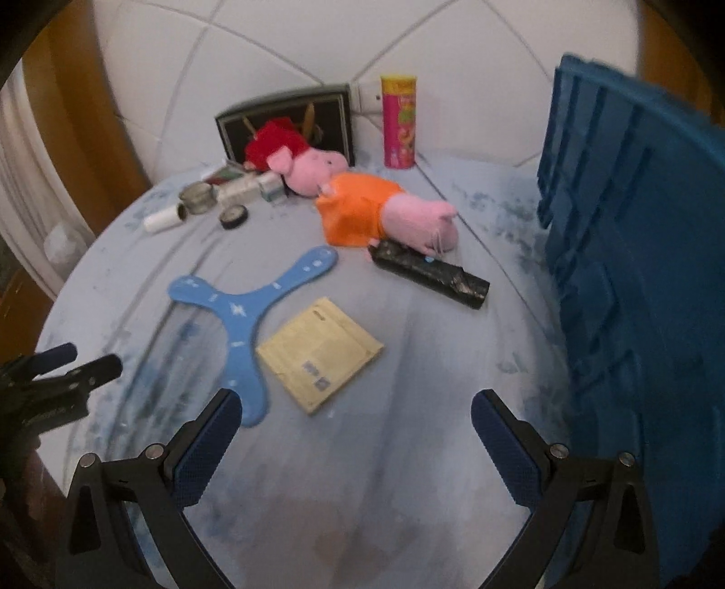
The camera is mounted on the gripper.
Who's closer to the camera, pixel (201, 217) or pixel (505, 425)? pixel (505, 425)
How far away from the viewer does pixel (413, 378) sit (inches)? about 11.0 inches
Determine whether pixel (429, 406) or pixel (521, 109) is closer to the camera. pixel (429, 406)
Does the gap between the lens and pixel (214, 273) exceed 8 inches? yes
